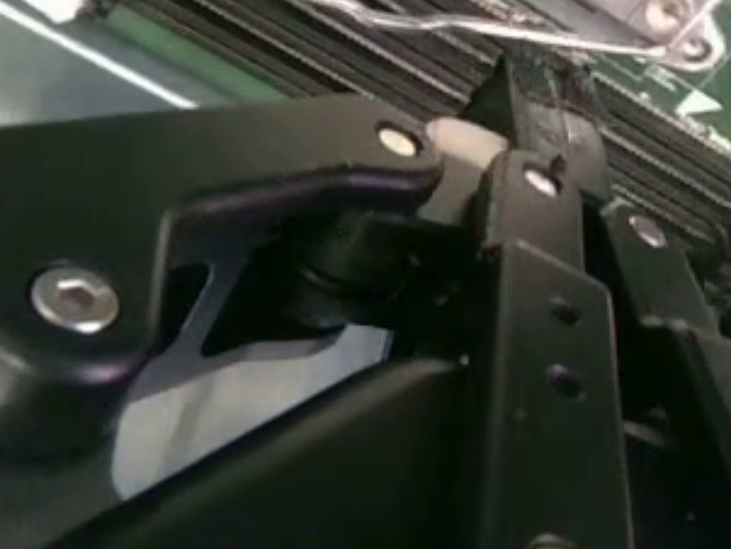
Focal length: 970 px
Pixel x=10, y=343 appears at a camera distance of 3 inches.
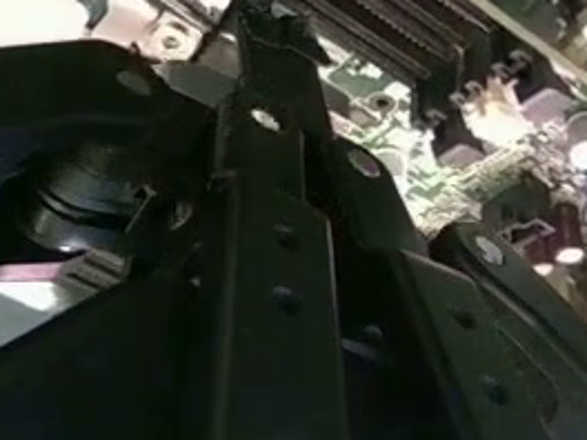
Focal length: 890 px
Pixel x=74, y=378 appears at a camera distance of 3 inches.
